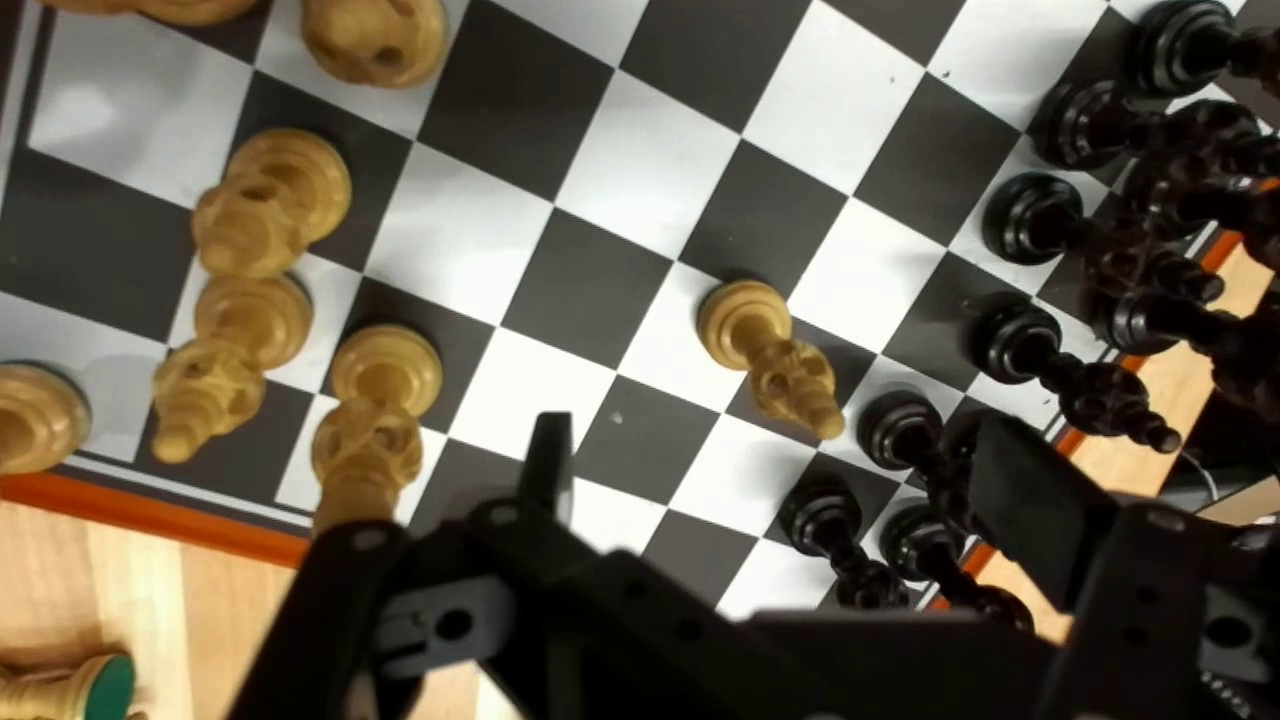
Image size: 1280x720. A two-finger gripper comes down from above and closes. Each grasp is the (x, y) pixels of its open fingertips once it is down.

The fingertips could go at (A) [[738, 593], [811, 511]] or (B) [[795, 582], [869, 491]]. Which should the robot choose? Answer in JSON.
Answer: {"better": "B", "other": "slips"}

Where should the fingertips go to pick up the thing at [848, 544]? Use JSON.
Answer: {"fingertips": [[792, 568], [887, 514]]}

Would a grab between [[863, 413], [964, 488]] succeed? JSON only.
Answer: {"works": true}

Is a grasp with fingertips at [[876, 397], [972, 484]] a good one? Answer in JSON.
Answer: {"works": true}

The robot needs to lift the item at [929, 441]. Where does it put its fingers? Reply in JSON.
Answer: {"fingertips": [[880, 498], [959, 415]]}

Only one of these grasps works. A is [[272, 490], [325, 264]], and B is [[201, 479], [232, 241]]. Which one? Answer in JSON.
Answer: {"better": "B", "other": "slips"}

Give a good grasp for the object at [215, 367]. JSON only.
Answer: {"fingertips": [[129, 396], [312, 346]]}

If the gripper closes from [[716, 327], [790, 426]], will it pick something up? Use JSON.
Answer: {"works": true}

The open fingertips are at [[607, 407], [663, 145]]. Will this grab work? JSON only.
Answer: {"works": false, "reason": "misses"}

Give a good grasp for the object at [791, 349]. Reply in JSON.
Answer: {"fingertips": [[766, 438], [788, 284]]}

